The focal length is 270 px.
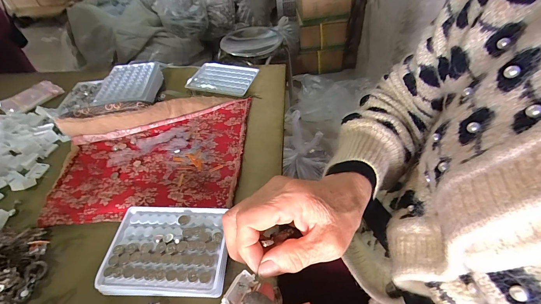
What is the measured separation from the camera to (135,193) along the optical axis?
14.13 inches

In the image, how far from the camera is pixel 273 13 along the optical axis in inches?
101.12

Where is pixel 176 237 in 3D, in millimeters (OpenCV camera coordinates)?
(-107, 98, 304)

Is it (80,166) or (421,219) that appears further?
(80,166)

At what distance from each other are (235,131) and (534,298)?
0.372 metres

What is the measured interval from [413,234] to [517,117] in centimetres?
11.4

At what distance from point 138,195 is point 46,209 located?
0.123 metres

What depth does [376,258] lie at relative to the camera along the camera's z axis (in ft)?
1.056

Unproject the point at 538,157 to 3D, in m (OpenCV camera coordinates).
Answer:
(0.145, 0.003, 0.144)

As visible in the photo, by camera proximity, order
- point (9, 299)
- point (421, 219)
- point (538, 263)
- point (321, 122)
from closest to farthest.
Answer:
point (538, 263), point (421, 219), point (9, 299), point (321, 122)

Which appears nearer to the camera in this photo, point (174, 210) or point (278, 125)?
point (174, 210)

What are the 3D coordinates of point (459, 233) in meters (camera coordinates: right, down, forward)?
(0.114, 0.049, 0.161)

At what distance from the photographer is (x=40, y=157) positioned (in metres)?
0.433

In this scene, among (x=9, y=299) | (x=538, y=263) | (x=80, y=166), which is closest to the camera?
(x=538, y=263)

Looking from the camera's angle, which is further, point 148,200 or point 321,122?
point 321,122

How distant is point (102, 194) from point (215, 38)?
1.439m

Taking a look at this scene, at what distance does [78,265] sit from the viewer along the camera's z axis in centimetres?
31.4

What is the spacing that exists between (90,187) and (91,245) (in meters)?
0.088

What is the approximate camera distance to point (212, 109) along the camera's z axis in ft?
1.533

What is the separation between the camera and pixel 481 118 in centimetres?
18.6

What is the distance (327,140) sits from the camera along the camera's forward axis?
141.4 centimetres

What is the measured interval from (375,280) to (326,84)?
4.410ft

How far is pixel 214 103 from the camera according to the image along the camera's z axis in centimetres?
47.2
